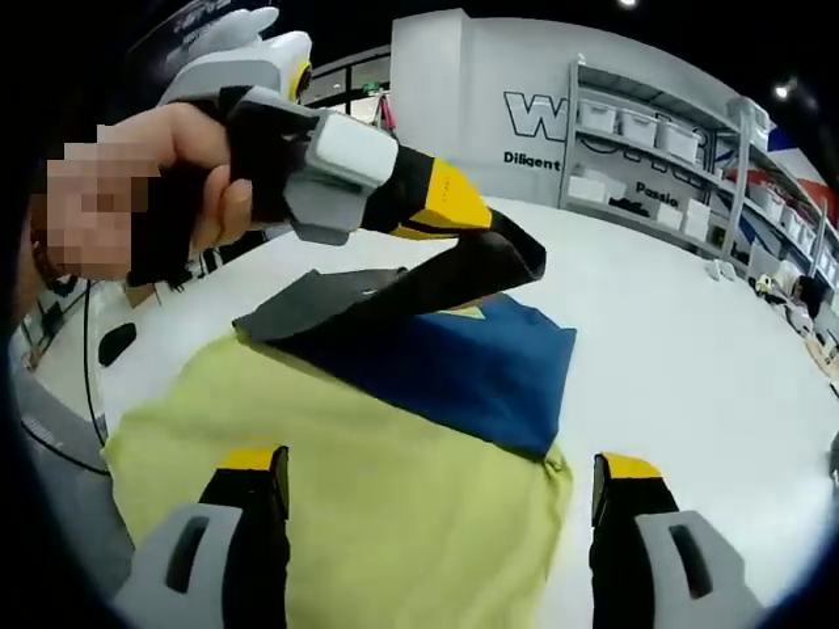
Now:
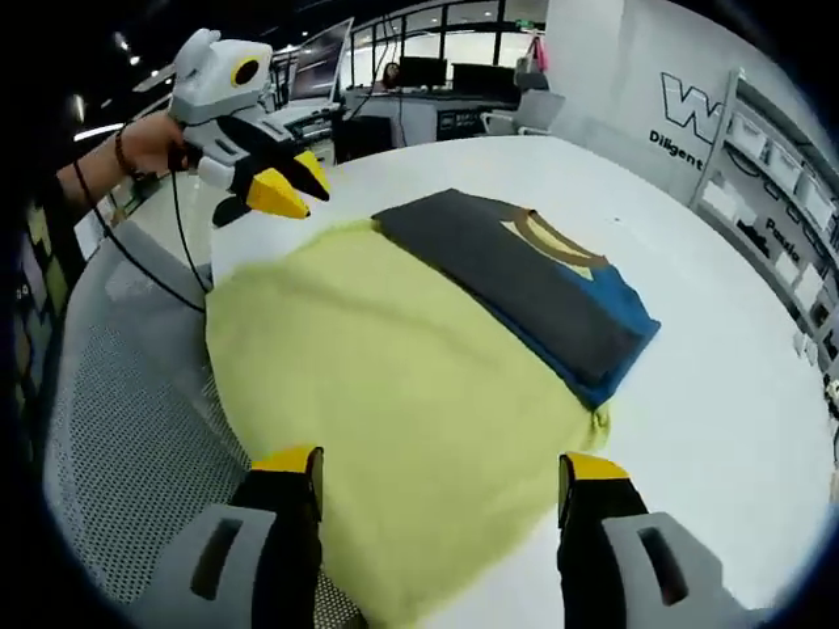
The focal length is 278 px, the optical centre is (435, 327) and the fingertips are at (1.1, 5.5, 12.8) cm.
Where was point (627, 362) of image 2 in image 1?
[557, 388]
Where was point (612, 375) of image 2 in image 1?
[547, 411]
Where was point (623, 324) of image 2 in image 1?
[535, 349]
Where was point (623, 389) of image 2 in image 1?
[565, 420]
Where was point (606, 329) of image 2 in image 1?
[519, 363]
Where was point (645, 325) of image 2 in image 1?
[560, 339]
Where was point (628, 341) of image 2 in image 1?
[548, 364]
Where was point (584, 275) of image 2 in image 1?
[473, 316]
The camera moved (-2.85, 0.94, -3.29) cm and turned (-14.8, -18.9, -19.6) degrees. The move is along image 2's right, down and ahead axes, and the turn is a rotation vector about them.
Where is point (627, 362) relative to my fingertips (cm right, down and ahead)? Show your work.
Same point in image 1: (557, 388)
Lens distortion: too large to triangulate
Depth ≈ 20.2 cm
Right of the camera ≈ 17.0 cm
Down from the camera ≈ 3.1 cm
Offset = (right, down, depth) − fingertips = (17.0, 3.1, 20.2) − (1.1, 5.5, 12.8) = (15.9, -2.4, 7.4) cm
Between the fingers? no
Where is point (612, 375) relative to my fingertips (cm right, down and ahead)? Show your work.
Same point in image 1: (547, 411)
Lens distortion: too large to triangulate
Depth ≈ 19.4 cm
Right of the camera ≈ 14.7 cm
Down from the camera ≈ 4.0 cm
Offset = (right, down, depth) − fingertips = (14.7, 4.0, 19.4) − (1.1, 5.5, 12.8) = (13.6, -1.5, 6.6) cm
Between the fingers? no
